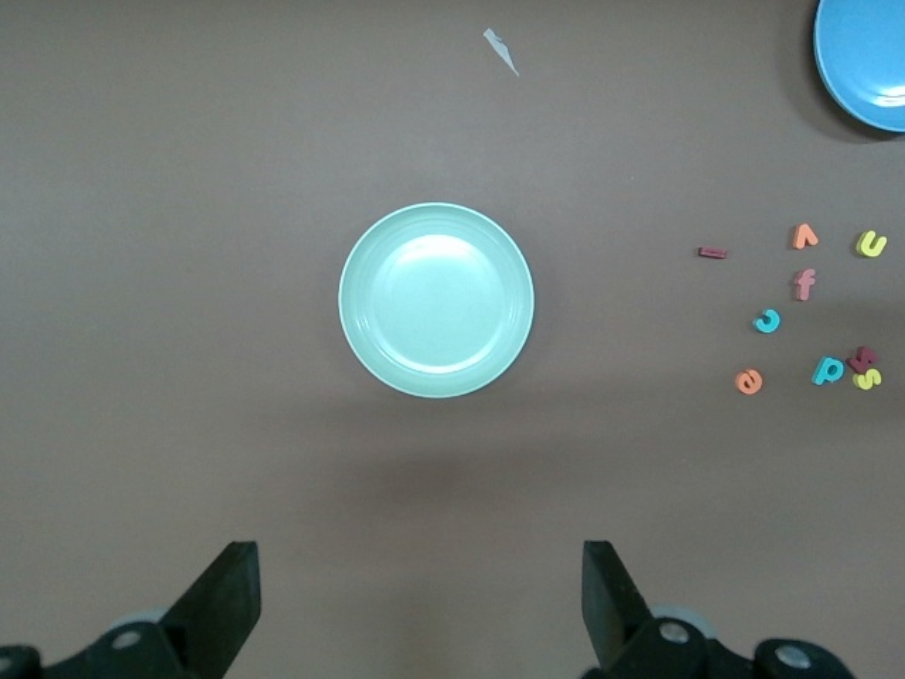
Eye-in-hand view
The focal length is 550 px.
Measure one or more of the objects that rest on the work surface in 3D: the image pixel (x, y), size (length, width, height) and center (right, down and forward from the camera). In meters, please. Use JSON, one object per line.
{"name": "mint green plate", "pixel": [436, 299], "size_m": [0.192, 0.192, 0.020], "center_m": [-0.016, -0.039, 0.569]}

